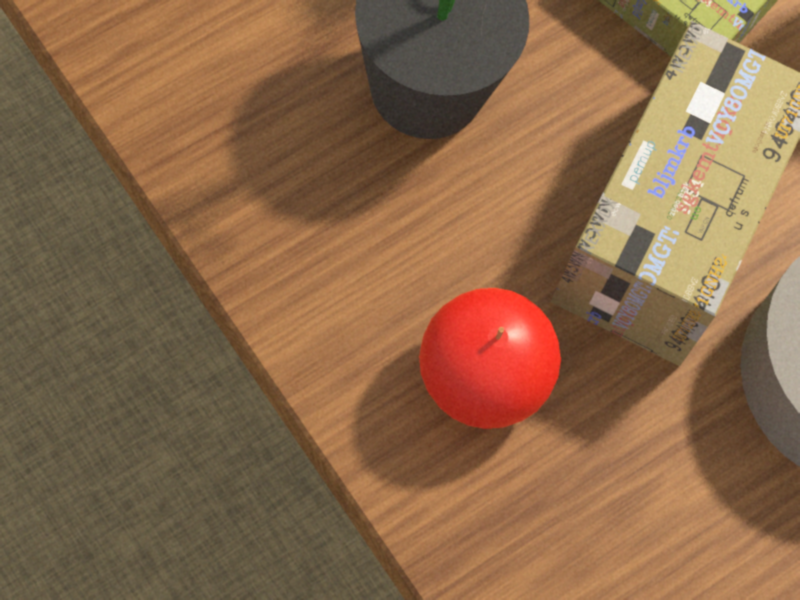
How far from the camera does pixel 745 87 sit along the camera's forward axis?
89.2 centimetres

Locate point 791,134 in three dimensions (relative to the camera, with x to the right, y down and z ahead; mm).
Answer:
(181, -77, 885)

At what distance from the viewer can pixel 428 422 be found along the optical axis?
2.947 ft

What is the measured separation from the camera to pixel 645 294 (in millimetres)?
866

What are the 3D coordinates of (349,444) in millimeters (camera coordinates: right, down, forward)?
(-24, 67, 891)

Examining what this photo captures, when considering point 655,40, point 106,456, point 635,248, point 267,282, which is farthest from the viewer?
point 106,456

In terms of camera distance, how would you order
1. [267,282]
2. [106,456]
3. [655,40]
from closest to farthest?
[267,282] → [655,40] → [106,456]

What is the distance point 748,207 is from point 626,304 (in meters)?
0.07

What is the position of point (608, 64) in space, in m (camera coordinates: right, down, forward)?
(0.106, -0.120, 0.972)

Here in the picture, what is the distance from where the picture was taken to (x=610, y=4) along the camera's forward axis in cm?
97.9

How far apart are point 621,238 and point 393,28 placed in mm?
145

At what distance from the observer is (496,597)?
0.87m

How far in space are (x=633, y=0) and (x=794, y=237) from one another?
0.14 metres

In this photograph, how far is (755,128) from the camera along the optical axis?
88.5cm

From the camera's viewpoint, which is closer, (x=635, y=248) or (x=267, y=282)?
(x=635, y=248)

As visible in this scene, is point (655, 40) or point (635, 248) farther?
point (655, 40)

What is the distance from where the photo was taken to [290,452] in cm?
155.8

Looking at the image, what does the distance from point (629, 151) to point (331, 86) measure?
16.5 cm

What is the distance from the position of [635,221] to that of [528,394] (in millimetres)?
92

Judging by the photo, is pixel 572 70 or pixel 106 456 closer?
pixel 572 70

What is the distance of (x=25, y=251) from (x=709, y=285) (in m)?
0.87

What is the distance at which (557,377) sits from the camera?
875 millimetres

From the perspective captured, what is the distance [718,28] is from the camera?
94.5 cm
